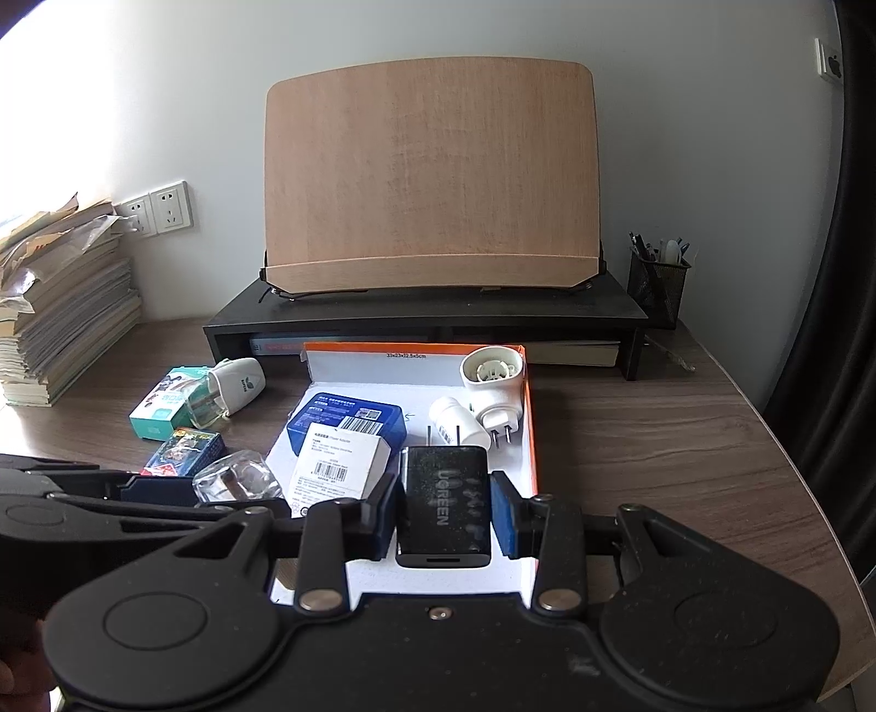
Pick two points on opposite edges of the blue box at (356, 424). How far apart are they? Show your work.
Physical size ≈ 10.2 cm
Endpoints: (287, 423), (405, 425)
Size in pixels = sqrt((405 - 287)^2 + (425 - 423)^2) = 118 px
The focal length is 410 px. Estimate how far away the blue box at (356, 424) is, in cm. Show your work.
Depth = focal length * physical size / size in pixels = 410 * 10.2 / 118 = 35.4 cm
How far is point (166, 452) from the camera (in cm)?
32.8
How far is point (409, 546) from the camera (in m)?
0.121
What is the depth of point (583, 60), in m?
0.405
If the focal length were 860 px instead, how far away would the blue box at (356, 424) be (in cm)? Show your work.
Depth = focal length * physical size / size in pixels = 860 * 10.2 / 118 = 74.3 cm
